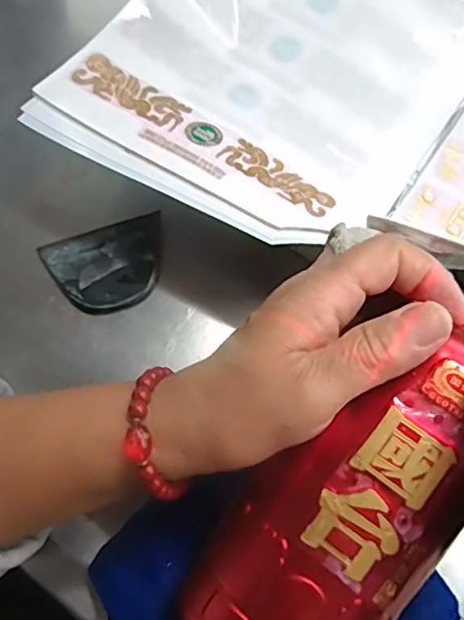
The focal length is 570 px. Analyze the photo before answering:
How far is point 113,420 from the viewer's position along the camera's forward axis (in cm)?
22.8

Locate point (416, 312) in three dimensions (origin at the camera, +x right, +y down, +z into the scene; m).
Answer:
(0.067, 0.001, 0.210)

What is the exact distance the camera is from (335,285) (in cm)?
22.3

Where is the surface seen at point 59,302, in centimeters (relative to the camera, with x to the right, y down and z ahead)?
(-11.4, -0.5, 37.6)

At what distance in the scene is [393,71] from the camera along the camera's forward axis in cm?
38.2

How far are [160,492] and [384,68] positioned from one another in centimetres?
30.5

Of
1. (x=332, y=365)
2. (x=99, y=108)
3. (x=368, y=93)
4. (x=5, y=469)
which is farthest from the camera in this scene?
(x=368, y=93)

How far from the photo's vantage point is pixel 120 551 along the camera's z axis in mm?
291

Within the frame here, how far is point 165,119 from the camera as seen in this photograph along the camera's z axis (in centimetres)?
34.2

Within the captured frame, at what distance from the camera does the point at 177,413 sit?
21.8 cm

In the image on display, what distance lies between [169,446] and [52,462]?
0.165 feet

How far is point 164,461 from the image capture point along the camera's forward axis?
223 mm

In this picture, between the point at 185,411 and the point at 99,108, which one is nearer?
the point at 185,411

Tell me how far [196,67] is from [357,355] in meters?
0.25

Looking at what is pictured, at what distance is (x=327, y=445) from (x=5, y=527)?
0.15 meters

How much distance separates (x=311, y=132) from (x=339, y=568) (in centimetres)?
25.4

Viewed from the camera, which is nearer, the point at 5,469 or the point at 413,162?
the point at 5,469

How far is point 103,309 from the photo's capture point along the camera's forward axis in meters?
0.37

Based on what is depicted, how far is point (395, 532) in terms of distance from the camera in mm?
211

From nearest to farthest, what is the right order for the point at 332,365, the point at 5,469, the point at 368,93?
1. the point at 332,365
2. the point at 5,469
3. the point at 368,93

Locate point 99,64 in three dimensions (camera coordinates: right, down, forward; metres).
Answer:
(-0.080, -0.149, 0.352)

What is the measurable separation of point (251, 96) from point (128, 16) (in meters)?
0.09

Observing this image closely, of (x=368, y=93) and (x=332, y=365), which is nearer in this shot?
(x=332, y=365)
